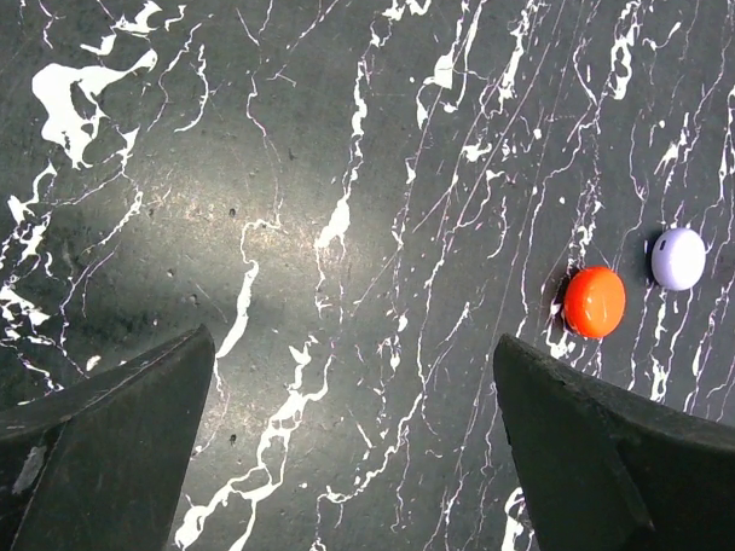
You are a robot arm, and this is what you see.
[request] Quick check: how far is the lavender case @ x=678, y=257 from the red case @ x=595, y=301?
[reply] About 10.1 centimeters
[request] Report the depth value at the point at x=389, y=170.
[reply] About 25.8 centimeters
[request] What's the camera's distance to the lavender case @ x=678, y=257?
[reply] About 36.1 centimeters
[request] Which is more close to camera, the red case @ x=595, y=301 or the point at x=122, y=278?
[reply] The point at x=122, y=278
